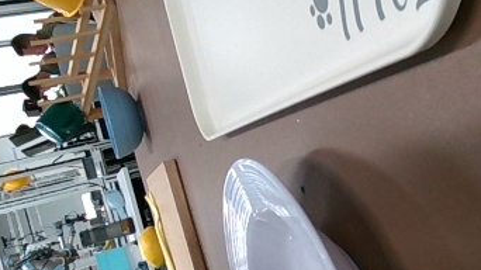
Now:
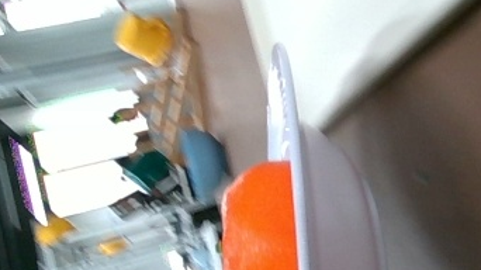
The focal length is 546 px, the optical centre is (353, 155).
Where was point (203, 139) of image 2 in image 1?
[119, 97]
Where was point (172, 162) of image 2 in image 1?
[85, 113]
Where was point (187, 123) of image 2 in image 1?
[102, 75]
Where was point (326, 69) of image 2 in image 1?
[234, 85]
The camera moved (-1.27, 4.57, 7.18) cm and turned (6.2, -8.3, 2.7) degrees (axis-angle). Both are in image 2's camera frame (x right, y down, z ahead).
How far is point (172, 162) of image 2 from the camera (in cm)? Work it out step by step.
In image 1: (85, 113)
Lens distortion: small
Without the rotation = (85, 113) rotated by (-6.2, 8.3, -2.7) degrees = (177, 183)
Shift in y = 183 − 162 = 21 px
Pixels from centre = 183 − 155 = 28 px
Depth = (focal length × move down − pixels from centre × move ahead) ÷ shift = (546 × 4.57 − 28 × 7.18) ÷ 21 = (2495.22 − 201.04) ÷ 21 = 2294.18 ÷ 21 = 109.2 cm
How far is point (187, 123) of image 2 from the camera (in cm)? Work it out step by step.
In image 1: (102, 75)
Lens distortion: small
Without the rotation = (102, 75) rotated by (-6.2, 8.3, -2.7) degrees = (192, 147)
Shift in y = 147 − 123 = 24 px
Pixels from centre = 147 − 155 = -8 px
Depth = (focal length × move down − pixels from centre × move ahead) ÷ shift = (546 × 4.57 − (-8) × 7.18) ÷ 24 = (2495.22 − (-57.44)) ÷ 24 = 2552.66 ÷ 24 = 106.4 cm
